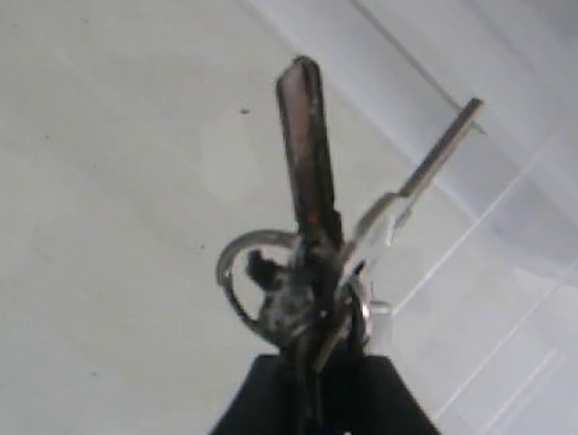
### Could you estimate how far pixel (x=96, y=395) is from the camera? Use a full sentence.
From the look of it, pixel (x=96, y=395) is 206 mm from the camera.

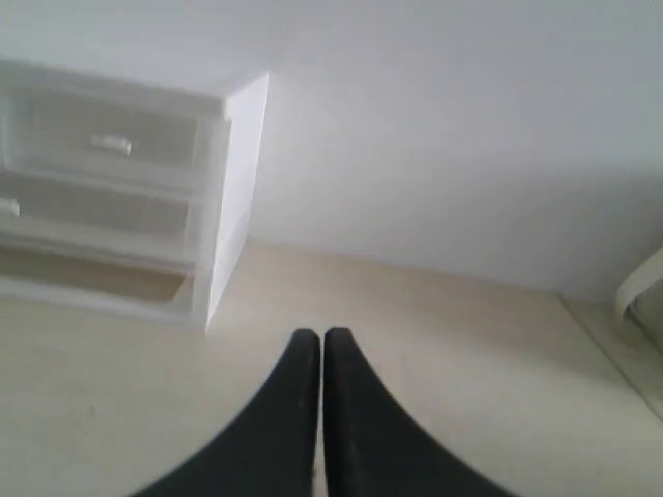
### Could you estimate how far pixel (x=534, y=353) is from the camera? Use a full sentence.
From the look of it, pixel (x=534, y=353) is 565 mm from the camera.

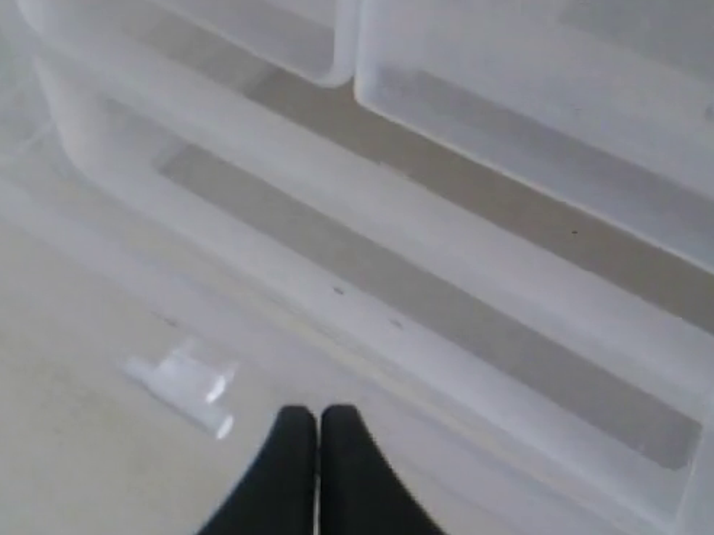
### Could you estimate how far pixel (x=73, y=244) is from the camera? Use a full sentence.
From the look of it, pixel (x=73, y=244) is 326 mm from the camera.

